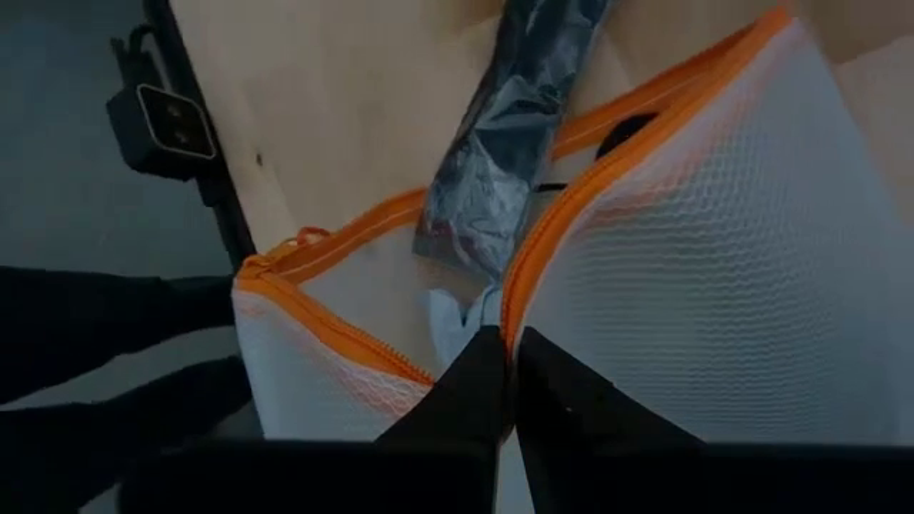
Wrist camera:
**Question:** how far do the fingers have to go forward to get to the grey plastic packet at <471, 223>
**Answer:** approximately 0.134 meters

